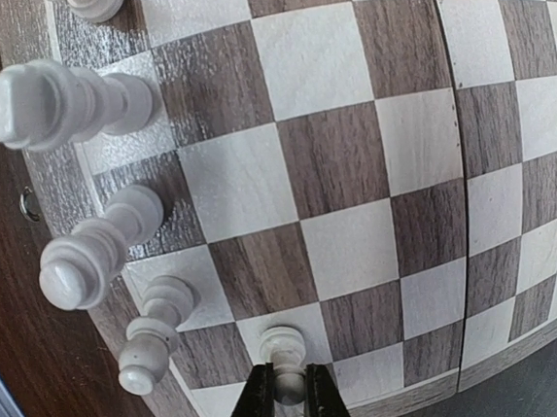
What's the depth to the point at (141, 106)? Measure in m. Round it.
0.08 m
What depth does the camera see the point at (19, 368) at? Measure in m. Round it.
0.14 m
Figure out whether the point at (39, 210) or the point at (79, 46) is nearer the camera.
The point at (79, 46)
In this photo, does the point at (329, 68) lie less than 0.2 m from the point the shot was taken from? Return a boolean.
True
